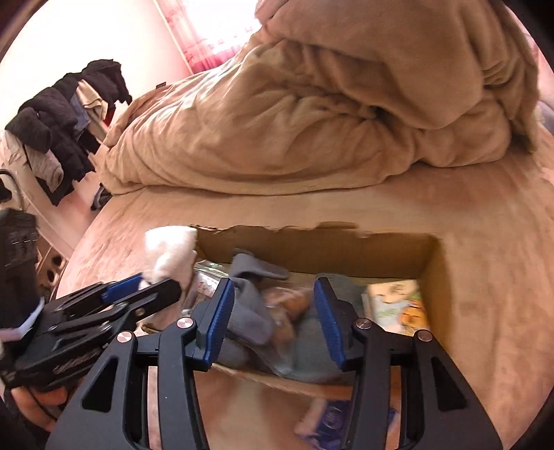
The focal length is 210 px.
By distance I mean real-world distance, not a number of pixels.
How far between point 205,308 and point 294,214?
8.58 inches

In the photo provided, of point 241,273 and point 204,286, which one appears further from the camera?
point 204,286

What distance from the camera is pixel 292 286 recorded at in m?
0.171

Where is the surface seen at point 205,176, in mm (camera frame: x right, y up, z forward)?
(-125, 92, 369)

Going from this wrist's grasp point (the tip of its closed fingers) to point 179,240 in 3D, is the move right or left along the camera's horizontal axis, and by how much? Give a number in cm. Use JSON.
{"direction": "left", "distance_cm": 7.2}

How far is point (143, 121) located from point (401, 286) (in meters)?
0.673

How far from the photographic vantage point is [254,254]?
0.222 meters

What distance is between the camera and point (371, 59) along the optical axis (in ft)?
0.513

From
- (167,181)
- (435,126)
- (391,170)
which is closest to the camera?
(435,126)

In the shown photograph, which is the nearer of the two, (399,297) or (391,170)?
(399,297)

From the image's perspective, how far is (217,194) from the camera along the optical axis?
382mm

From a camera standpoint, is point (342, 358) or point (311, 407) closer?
point (342, 358)

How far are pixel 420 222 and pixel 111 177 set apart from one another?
88.0 cm

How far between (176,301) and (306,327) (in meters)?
0.102

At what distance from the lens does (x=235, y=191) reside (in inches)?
13.90

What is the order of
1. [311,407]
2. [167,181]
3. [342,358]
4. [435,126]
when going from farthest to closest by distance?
[167,181] > [435,126] > [311,407] > [342,358]

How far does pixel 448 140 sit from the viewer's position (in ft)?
0.737

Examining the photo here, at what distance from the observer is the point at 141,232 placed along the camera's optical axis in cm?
39.2

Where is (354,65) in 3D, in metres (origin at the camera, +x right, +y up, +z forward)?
(0.098, 0.196, 0.190)

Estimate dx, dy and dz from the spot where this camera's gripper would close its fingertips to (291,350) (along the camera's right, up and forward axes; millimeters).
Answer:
(13, -59, 16)

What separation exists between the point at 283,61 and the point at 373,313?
12.80 inches

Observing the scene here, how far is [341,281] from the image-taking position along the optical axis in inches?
6.72

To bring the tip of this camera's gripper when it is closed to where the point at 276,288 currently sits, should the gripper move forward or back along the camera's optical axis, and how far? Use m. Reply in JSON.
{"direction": "forward", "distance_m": 0.045}

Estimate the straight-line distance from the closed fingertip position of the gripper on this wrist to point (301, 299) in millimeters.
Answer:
48

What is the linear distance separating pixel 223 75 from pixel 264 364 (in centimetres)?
38.3

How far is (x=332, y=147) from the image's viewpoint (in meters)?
0.275

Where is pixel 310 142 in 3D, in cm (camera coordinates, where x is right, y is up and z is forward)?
(5.0, 11.6, 27.5)
